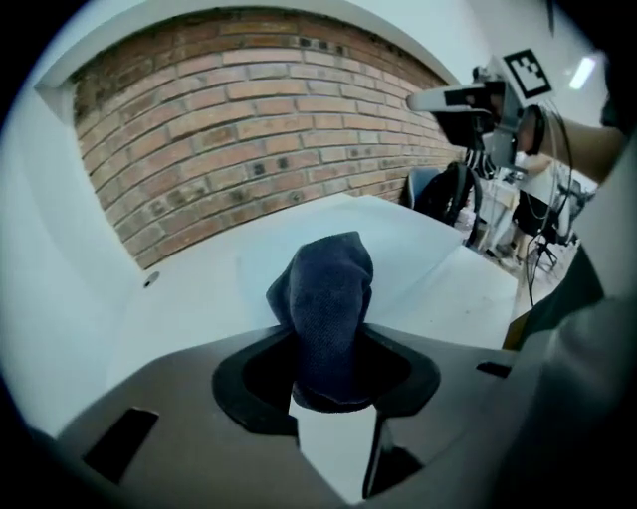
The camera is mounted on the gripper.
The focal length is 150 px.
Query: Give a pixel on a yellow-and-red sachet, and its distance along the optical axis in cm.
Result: The camera can't see the yellow-and-red sachet from here.
Query: Find which of point (217, 155) and point (413, 162) lies farther from the camera. Answer in a sentence.
Result: That would be point (413, 162).
Query: Locate the dark blue cloth and estimate the distance from the camera (cm).
Result: (326, 298), 9 centimeters
Query: how about point (381, 150), is it farther than 40 centimeters from the camera
Write 1 for yes and 0 for no.
Result: 1
